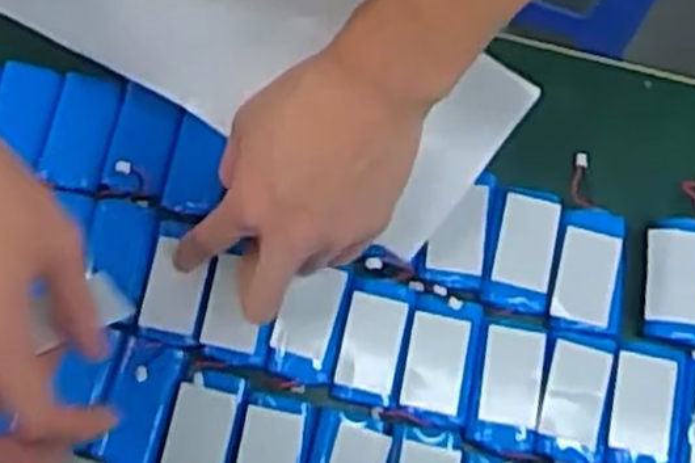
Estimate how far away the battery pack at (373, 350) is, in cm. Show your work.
Opposite edges: (385, 280), (358, 403)
Physical size ~ 6.8 cm
Size in the image = sqrt((385 - 358)**2 + (403 - 280)**2) = 126 px
Focal length ~ 1000 px
Distance from the camera = focal length * physical size / size in the image = 1000 * 6.8 / 126 = 54.0 cm
